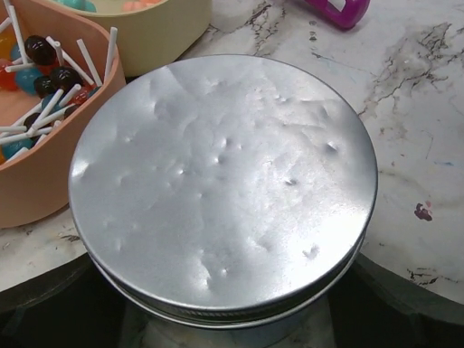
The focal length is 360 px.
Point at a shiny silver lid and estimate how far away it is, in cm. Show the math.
Pixel: (223, 176)
Edge pixels: (70, 187), (375, 187)
Size in the image = 375 − 70 = 305 px
Real size ≈ 7.8 cm
Depth = focal length × real size / size in the image = 360 × 7.8 / 305 = 9.2 cm
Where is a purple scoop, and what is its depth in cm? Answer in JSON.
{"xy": [342, 1], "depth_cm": 23.1}
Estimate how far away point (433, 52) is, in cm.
23.6
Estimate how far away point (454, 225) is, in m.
0.169
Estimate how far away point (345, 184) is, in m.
0.090
